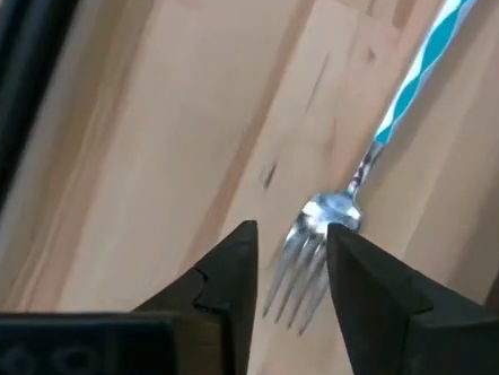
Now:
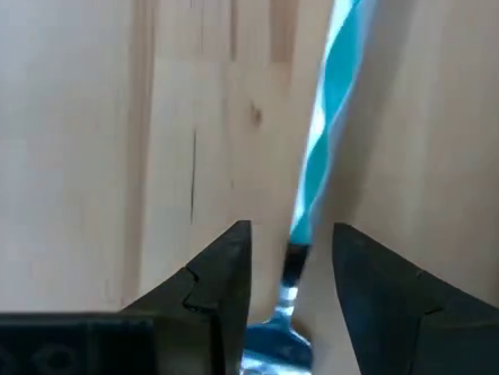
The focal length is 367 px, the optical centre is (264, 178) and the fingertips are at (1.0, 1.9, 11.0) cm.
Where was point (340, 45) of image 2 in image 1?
[444, 25]
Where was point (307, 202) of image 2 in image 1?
[393, 119]
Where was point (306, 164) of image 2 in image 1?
[398, 95]
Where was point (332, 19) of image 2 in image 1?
[443, 5]
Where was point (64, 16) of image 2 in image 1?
out of view
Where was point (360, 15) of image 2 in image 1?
[463, 10]
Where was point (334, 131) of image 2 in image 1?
[424, 77]
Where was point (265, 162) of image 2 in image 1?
[367, 90]
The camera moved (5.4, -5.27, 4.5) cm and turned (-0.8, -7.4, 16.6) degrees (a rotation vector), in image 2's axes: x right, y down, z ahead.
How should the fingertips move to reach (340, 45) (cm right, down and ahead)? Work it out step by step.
Match in image 1: (444, 25)
Lens distortion: small
Corrected for the turn = (444, 25) rotated by (0.8, 7.4, -16.6) degrees = (450, -47)
Parallax in x = 450 - 340 = 110 px
Pixels from centre = 450 - 264 = 186 px
Depth = (focal length · move right - pixels from centre · move ahead) / parallax = (367 · 5.4 - 186 · 4.5) / 110 = (1981.8 - 837) / 110 = 1144.8 / 110 = 10.4 cm
Right of the camera = (x - centre x) · depth / focal length = (340 - 264) · 10.4 / 367 = 2.2 cm
Down from the camera = (y - centre y) · depth / focal length = (45 - 178) · 10.4 / 367 = -3.8 cm
Offset = (right, down, depth) - fingertips = (2.2, -3.8, 10.4) - (1.0, 1.9, 11.0) = (1.2, -5.7, -0.6) cm
Between the fingers? no
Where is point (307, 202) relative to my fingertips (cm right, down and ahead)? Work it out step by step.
Match in image 1: (393, 119)
Lens distortion: small
Corrected for the turn = (393, 119) rotated by (0.8, 7.4, -16.6) degrees = (424, 67)
Parallax in y = 67 - 202 = -135 px
Pixels from centre = 67 - 178 = -111 px
Depth = (focal length · move down - pixels from centre · move ahead) / parallax = (367 · (-5.27) - (-111) · 4.5) / (-135) = (-1934.09 - (-499.5)) / (-135) = -1434.59 / (-135) = 10.6 cm
Right of the camera = (x - centre x) · depth / focal length = (307 - 264) · 10.6 / 367 = 1.2 cm
Down from the camera = (y - centre y) · depth / focal length = (202 - 178) · 10.6 / 367 = 0.7 cm
Offset = (right, down, depth) - fingertips = (1.2, 0.7, 10.6) - (1.0, 1.9, 11.0) = (0.2, -1.2, -0.4) cm
Between the fingers? maybe
